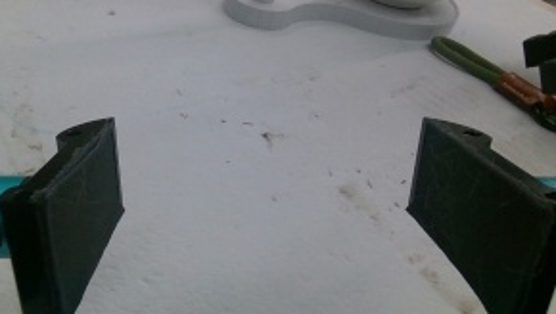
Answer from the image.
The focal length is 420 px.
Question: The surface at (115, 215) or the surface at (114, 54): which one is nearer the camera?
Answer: surface at (115, 215)

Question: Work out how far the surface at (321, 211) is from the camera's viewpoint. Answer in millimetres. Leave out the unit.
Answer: 201

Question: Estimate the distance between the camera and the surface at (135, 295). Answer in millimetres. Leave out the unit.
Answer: 147

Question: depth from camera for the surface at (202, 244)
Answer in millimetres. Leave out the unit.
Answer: 170

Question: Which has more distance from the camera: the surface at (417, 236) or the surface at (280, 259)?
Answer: surface at (417, 236)

